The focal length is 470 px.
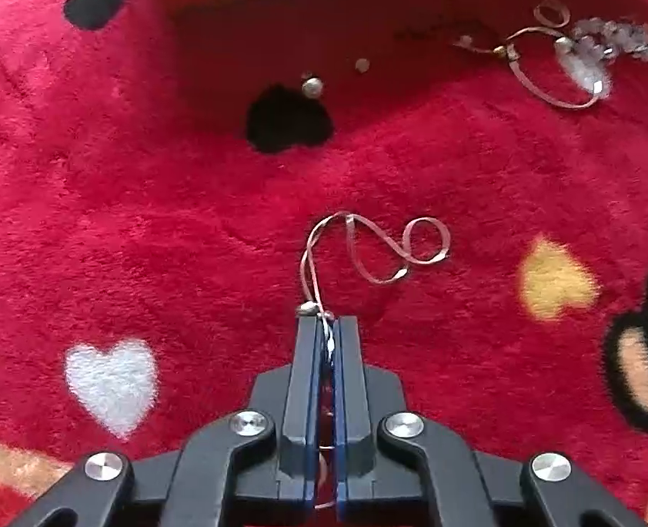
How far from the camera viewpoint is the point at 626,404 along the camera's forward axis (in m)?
0.140

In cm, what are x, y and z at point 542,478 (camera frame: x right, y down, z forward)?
(3.5, 3.6, 6.6)

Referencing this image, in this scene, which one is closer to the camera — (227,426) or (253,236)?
(227,426)

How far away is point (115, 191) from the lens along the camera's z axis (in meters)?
0.151

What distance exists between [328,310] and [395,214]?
40mm

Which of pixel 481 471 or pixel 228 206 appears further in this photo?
pixel 228 206

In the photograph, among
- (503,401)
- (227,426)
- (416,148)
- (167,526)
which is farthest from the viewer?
(416,148)

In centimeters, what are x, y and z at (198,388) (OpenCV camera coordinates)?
(-3.7, 3.7, 13.3)

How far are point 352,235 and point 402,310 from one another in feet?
0.095

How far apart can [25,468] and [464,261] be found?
0.159 metres

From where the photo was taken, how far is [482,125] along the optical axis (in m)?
0.170

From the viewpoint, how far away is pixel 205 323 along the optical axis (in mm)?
139

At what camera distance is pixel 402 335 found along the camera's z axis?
0.143 metres

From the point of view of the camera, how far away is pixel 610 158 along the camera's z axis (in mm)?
172

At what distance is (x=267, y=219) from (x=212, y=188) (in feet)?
0.073

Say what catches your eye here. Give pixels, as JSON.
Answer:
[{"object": "thin rose-gold chain necklace", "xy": [394, 252]}]

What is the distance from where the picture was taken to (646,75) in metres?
0.193

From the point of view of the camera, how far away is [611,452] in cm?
13.4
